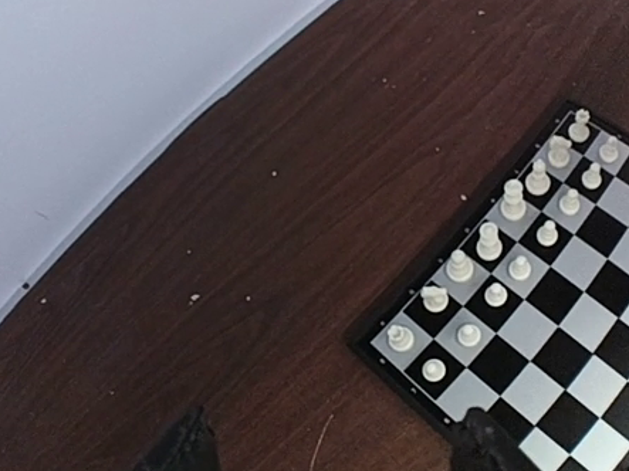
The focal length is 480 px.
Ignoring sideways offset, the board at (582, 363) is ahead of the fingertips along the tool axis by 143 mm.
The board lies to the gripper's right.
